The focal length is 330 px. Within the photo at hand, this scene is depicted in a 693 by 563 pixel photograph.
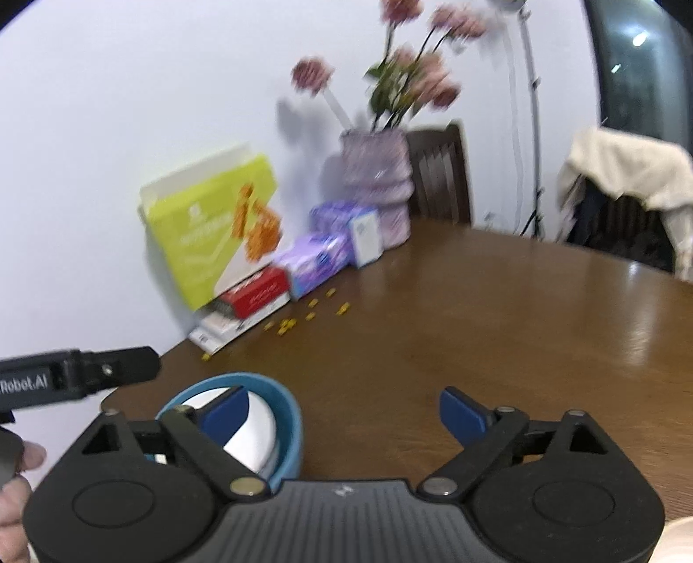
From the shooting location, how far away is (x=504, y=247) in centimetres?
61.4

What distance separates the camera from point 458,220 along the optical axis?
117.1 centimetres

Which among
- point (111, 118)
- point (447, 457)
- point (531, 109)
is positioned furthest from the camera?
point (531, 109)

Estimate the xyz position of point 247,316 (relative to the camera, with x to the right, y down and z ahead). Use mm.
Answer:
(-150, 52, 483)

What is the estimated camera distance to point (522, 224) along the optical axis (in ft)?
5.247

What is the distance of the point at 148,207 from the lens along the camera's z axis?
40.4cm

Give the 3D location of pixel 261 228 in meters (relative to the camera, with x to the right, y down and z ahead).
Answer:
(-0.137, -0.087, 0.515)

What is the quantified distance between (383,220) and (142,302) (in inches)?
18.32

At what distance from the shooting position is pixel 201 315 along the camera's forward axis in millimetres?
518

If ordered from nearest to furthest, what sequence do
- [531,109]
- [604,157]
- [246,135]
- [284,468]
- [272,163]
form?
[284,468]
[246,135]
[272,163]
[604,157]
[531,109]

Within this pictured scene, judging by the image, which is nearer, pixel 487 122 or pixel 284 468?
pixel 284 468

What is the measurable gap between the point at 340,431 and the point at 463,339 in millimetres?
197

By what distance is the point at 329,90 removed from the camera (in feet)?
2.096

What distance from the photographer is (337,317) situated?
0.487 meters

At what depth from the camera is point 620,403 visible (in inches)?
9.77

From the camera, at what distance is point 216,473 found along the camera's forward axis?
0.056 metres

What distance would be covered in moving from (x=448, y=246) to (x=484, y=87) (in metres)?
1.218

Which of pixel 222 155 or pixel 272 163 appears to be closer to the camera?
pixel 222 155

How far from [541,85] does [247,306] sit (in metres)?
1.719

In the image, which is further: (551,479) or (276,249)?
(276,249)

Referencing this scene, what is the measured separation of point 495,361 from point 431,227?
460 mm

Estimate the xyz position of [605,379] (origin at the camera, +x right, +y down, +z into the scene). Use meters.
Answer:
(0.306, 0.106, 0.283)

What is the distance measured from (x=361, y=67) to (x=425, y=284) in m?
0.576
